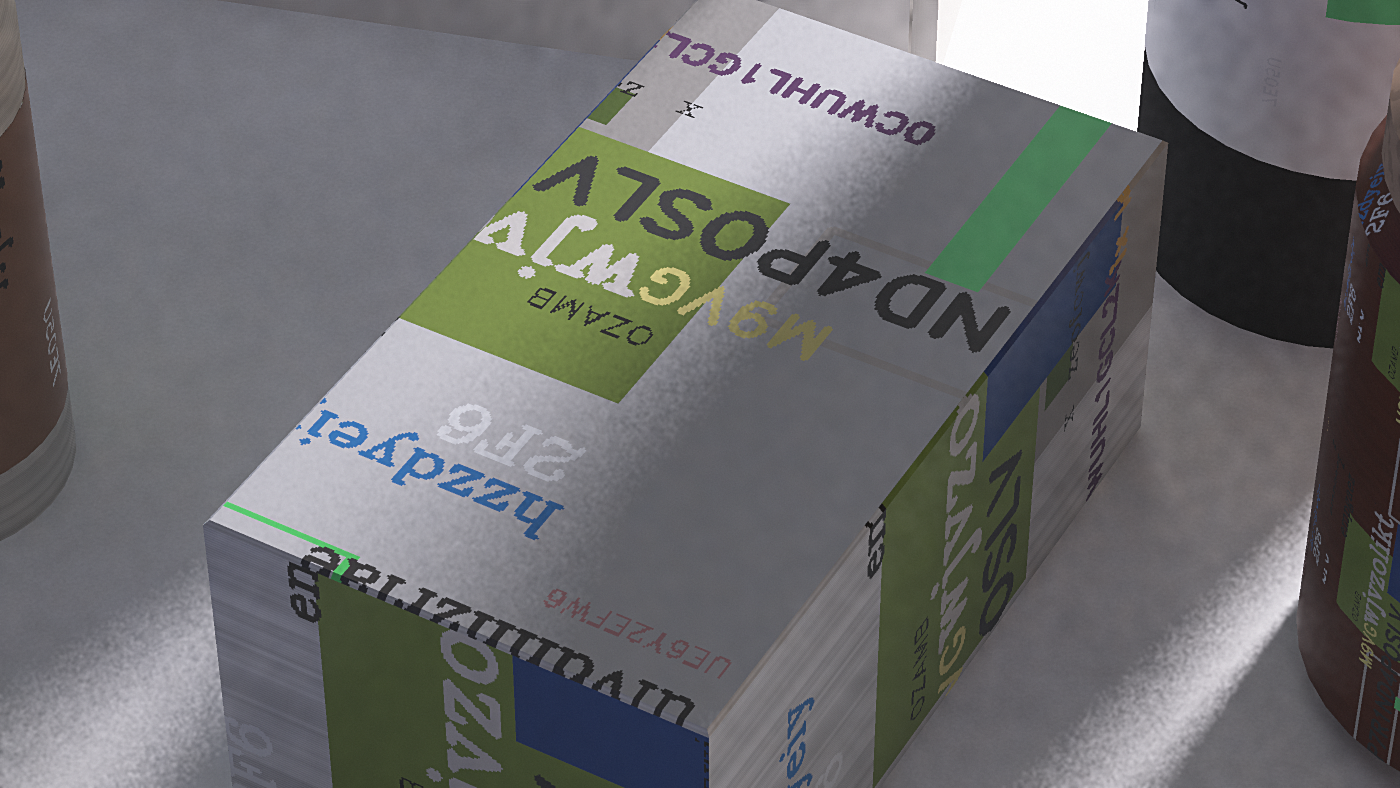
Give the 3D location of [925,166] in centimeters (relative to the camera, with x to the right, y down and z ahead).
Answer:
(3.8, -3.8, 70.0)

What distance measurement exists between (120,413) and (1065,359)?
0.175 metres

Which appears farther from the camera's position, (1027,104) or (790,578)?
(1027,104)

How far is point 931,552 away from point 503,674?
0.082m

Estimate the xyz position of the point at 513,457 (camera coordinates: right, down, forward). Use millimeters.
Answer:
(-29, 10, 648)

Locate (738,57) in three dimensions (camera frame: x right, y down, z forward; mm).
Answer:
(7, -58, 722)

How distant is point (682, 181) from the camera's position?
69.7 cm

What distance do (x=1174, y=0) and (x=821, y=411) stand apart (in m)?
0.131

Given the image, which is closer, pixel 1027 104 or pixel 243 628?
pixel 243 628

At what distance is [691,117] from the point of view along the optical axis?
0.710m

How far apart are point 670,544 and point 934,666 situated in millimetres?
74

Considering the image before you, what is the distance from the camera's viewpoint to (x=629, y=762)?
24.38 inches

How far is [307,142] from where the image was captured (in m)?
0.811

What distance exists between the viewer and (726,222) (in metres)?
0.689

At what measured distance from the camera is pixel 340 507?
2.100 ft

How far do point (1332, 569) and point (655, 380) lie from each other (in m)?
0.114

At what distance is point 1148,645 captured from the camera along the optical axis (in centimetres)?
71.2

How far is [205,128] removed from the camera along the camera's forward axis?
0.814 m

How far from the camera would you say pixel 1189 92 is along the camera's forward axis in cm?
74.9

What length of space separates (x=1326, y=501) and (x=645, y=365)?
11.2 cm

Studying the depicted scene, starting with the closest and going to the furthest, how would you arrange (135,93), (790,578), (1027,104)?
(790,578)
(1027,104)
(135,93)

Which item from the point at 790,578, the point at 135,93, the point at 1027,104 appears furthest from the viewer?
the point at 135,93
